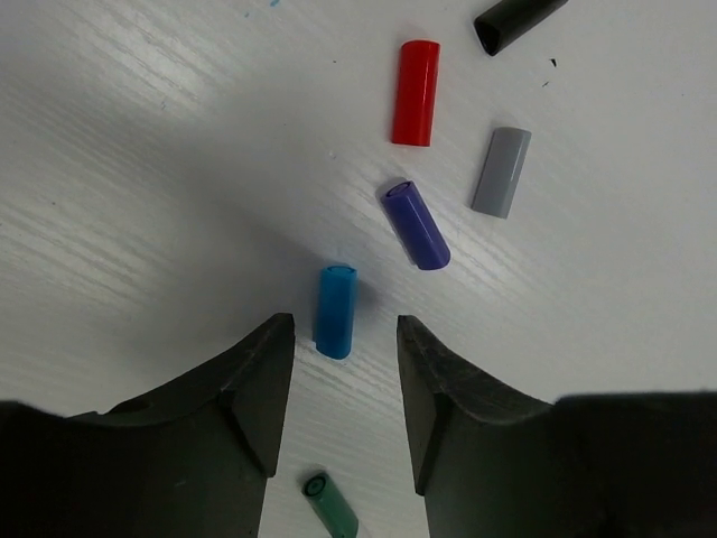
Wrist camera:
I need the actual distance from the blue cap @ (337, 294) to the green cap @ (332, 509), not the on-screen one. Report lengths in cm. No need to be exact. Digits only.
9

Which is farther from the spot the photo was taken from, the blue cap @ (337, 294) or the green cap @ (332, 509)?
green cap

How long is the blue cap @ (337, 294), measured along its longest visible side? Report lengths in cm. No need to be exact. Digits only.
3

